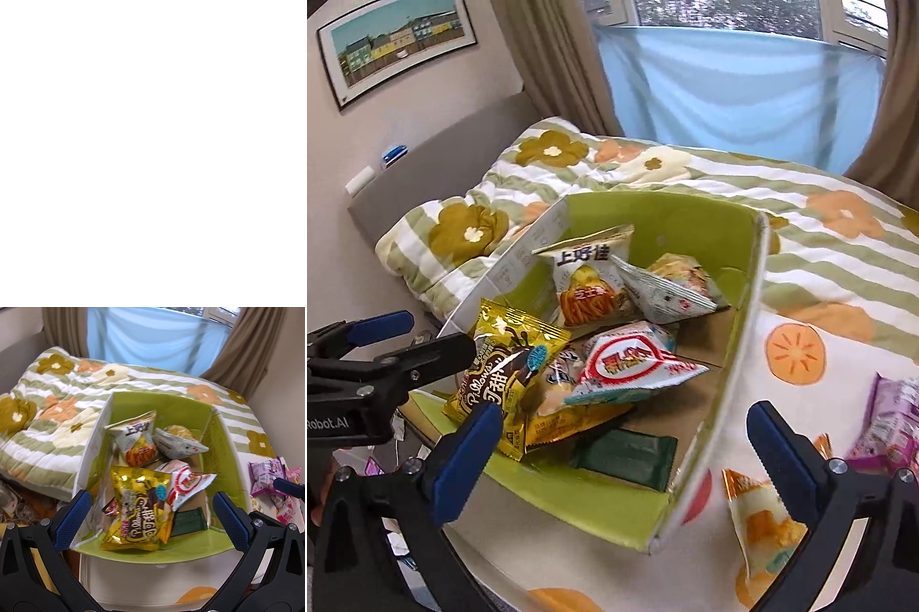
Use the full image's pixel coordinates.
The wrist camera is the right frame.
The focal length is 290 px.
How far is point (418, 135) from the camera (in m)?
0.79
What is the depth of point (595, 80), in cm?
103.8
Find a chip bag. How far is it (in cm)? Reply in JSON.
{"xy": [585, 278], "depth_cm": 29.9}
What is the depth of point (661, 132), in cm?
128.2
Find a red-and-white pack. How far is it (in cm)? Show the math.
Position in the image: (627, 363)
Edges: (618, 327), (639, 400)
Span in the image = √((639 - 618)² + (400 - 327)²) = 76 px
Actual span ≈ 6.5 cm
Depth = focal length × actual span / span in the image = 290 × 6.5 / 76 = 24.8 cm
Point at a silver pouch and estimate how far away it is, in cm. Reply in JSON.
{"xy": [665, 287], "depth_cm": 26.5}
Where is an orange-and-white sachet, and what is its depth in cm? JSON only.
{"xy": [759, 514], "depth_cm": 16.6}
